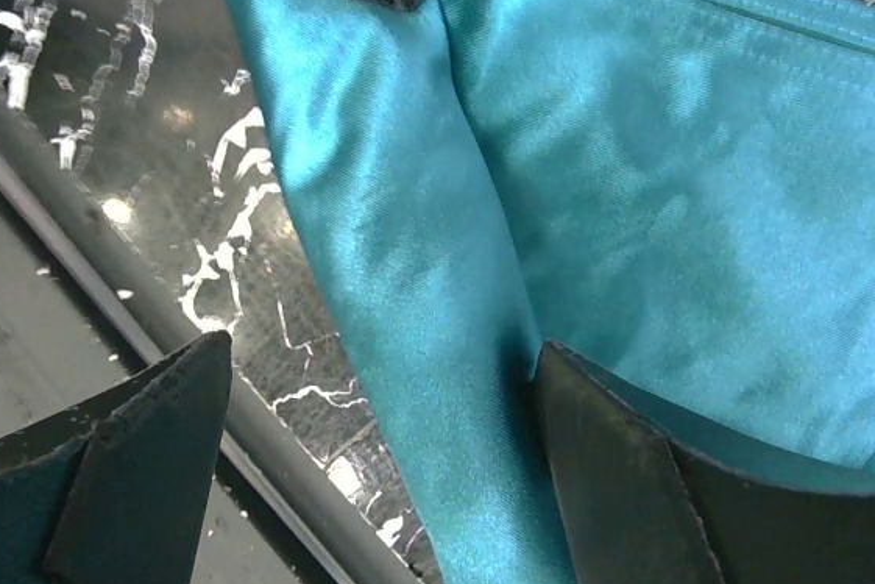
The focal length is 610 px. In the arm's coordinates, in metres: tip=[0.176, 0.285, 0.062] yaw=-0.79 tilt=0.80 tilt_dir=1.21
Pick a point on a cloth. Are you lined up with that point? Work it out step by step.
Cloth: at (602, 150)
Where the gripper would land if it went straight down: (379, 350)
Offset right in the picture: about 0.047 m
Offset up in the picture: about 0.049 m
Picture right, in the arm's axes = (cos(yaw), sin(yaw)) = (cos(-0.79), sin(-0.79)) = (0.704, -0.710)
Picture up, in the arm's axes = (-sin(yaw), cos(yaw)) = (0.710, 0.704)
Move = offset right * picture right + offset up * picture up = 0.047 * (0.704, -0.710) + 0.049 * (0.710, 0.704) = (0.068, 0.001) m
New position = tip + move = (0.176, 0.285) + (0.068, 0.001) = (0.244, 0.286) m
Length of the move = sqrt(0.068^2 + 0.001^2) = 0.068 m
Lined up (within 0.02 m)? 0.068 >= 0.02, so no
